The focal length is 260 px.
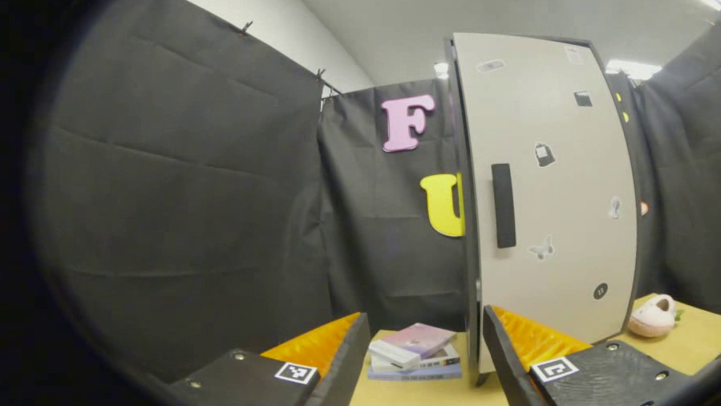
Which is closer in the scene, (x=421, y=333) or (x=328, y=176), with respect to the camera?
(x=421, y=333)

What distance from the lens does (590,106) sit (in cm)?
34.5

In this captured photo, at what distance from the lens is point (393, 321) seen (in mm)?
1060

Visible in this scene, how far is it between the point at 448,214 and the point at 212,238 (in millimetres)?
949

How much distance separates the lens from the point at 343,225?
1.214 metres

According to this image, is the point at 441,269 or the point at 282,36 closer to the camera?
the point at 441,269

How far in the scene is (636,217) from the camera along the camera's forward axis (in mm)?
291

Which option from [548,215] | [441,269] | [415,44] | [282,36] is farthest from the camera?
[415,44]

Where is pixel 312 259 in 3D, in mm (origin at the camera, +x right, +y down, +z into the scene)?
(-232, 299, 1160)

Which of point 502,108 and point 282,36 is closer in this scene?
point 502,108

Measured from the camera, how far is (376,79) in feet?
10.738

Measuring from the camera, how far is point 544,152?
39.1 cm

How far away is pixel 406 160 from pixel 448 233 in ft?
1.475

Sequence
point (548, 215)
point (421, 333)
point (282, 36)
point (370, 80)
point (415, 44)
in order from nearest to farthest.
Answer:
point (548, 215) < point (421, 333) < point (282, 36) < point (415, 44) < point (370, 80)

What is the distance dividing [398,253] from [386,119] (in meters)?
0.781

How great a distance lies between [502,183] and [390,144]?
914mm

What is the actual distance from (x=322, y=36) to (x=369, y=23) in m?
0.512

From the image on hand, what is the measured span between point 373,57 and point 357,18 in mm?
788

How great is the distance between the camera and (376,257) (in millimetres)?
1133

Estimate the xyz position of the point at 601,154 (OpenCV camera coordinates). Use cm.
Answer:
(48.5, -10.0, 33.9)

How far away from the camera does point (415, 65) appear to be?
279.9cm

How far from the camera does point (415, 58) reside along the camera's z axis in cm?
262.4

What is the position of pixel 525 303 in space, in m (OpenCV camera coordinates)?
(0.302, 0.237, 0.388)
